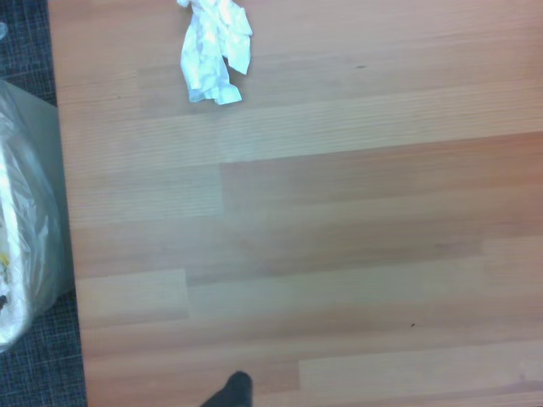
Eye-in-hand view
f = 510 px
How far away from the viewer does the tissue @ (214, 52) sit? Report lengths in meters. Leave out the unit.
0.422

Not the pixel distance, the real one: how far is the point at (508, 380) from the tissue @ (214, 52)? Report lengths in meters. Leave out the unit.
0.368

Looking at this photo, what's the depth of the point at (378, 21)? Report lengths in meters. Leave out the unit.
0.432

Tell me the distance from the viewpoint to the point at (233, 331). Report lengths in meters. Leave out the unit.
0.427

